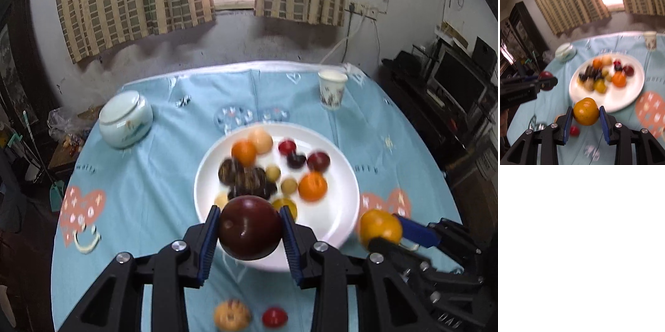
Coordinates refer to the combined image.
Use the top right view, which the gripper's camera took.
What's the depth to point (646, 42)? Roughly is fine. 29 cm
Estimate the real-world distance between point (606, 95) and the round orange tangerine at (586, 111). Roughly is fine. 17 cm
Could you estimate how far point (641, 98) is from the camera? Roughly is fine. 20 cm
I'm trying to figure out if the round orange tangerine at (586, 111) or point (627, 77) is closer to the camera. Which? The round orange tangerine at (586, 111)
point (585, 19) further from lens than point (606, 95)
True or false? True
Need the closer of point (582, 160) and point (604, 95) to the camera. Point (582, 160)
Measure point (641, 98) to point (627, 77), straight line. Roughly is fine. 9 cm
